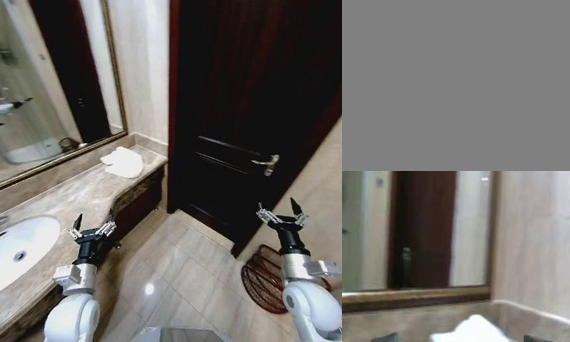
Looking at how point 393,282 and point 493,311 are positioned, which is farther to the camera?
point 393,282

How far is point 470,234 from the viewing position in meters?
1.352

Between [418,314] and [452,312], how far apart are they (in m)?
0.147

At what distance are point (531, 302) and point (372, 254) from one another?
1.480 meters

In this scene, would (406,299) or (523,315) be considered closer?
(406,299)

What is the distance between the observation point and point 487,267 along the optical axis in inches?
43.58

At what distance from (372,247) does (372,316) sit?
4.832 ft

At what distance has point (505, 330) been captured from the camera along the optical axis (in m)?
1.151

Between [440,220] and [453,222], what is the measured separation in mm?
141

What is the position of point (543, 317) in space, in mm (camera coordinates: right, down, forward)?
(332, 172, 1027)

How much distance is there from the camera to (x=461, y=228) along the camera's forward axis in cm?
140.7

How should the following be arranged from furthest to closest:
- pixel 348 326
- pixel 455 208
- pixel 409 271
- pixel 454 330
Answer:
pixel 409 271
pixel 455 208
pixel 454 330
pixel 348 326

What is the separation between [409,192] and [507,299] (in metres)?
0.991

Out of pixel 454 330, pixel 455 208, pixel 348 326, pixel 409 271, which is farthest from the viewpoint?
pixel 409 271

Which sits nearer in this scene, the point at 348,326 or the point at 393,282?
the point at 348,326

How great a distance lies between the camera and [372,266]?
217.4 centimetres

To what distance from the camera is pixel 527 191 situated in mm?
1120

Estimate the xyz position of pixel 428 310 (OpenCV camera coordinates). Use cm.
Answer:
(-9.4, 13.9, 91.6)

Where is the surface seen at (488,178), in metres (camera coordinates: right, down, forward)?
(0.152, -0.279, 1.277)

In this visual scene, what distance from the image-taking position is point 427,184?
1.686 metres

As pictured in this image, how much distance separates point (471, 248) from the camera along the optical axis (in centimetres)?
134.3

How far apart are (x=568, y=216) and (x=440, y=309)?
0.529 meters

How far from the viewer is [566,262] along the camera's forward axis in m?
0.985
